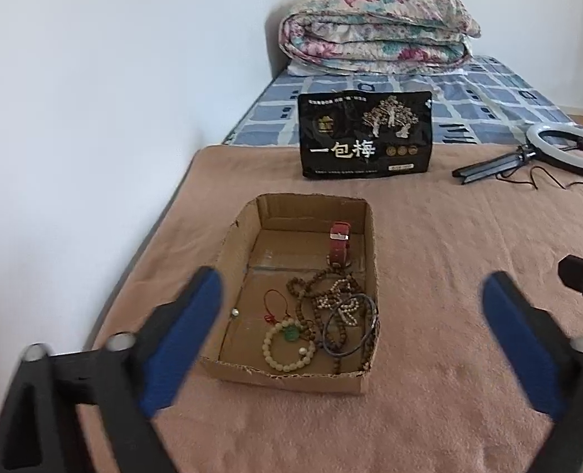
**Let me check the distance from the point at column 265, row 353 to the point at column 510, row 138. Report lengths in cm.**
73.4 centimetres

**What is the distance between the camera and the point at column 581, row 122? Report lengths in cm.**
133.9 centimetres

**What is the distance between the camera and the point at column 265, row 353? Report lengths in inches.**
14.0 inches

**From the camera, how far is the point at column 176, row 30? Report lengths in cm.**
55.5 centimetres

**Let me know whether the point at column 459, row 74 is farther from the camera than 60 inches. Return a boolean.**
false

